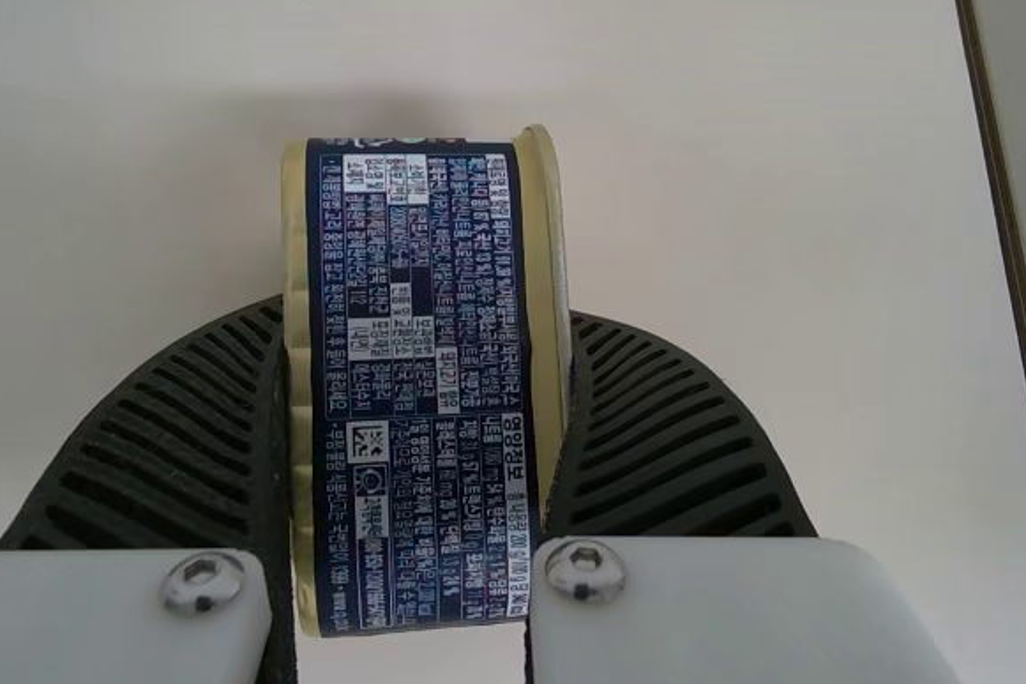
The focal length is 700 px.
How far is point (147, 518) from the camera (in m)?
0.075
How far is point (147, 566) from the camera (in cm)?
6.3
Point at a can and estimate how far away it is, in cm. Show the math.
Position in the image: (422, 465)
Edges: (420, 142), (436, 626)
Span in the image = √((436 - 420)² + (626 - 142)²) = 484 px
Real span ≈ 7.8 cm
Distance from the camera = focal length · real span / span in the image = 700 · 7.8 / 484 = 11.3 cm
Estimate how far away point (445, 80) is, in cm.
18.4
